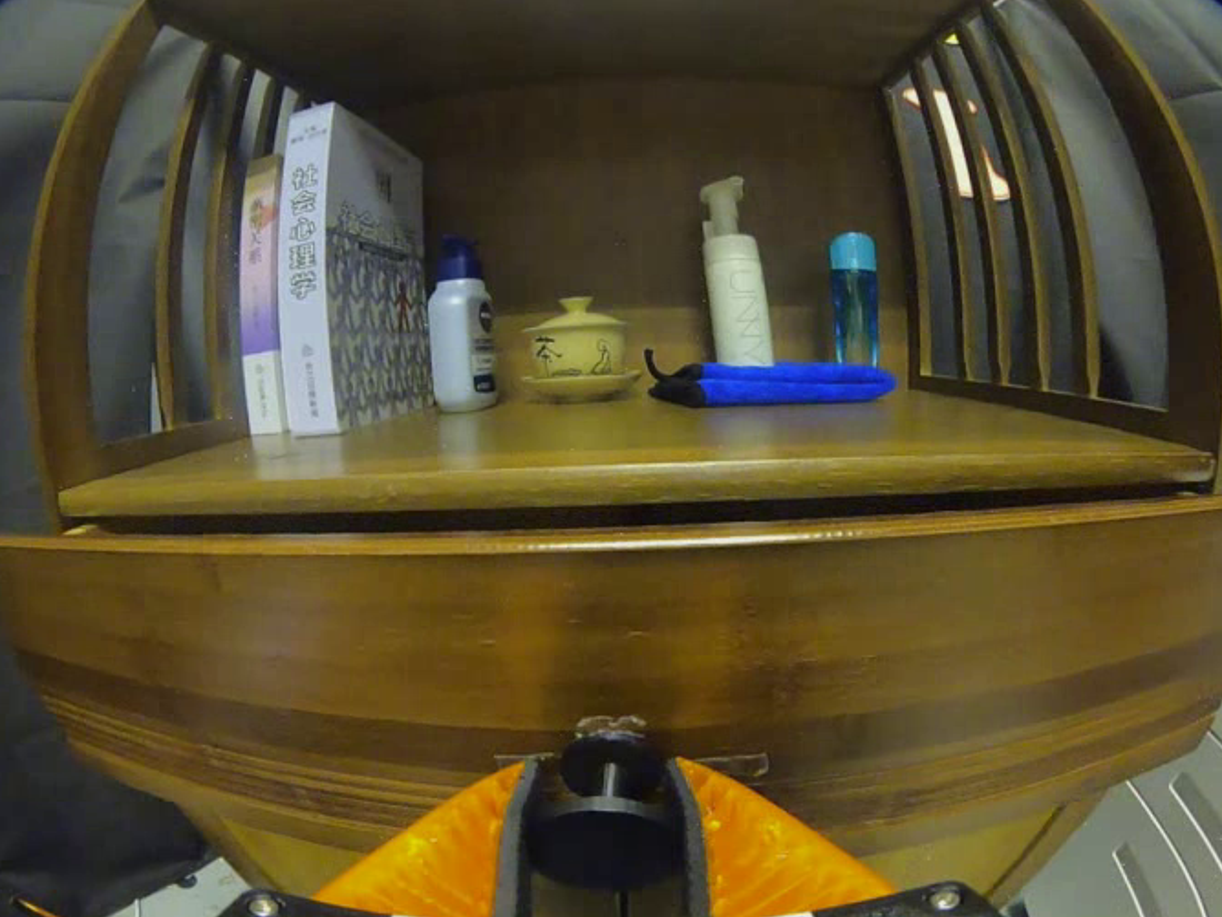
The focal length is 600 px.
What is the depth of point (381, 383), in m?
0.368
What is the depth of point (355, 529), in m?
0.194
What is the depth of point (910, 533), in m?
0.130
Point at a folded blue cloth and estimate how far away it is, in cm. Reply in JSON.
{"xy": [774, 383], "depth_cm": 33.6}
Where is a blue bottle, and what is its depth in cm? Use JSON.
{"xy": [855, 301], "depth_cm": 38.3}
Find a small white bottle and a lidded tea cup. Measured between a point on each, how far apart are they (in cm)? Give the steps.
Small white bottle: at (461, 330), depth ≈ 36.4 cm
Lidded tea cup: at (578, 346), depth ≈ 37.8 cm
Difference in the image plane ≈ 7.6 cm
Depth difference = 37.8 - 36.4 = 1.4 cm
Distance = √(difference in the image plane² + depth difference²) = √(7.6² + 1.4²) = 7.7 cm
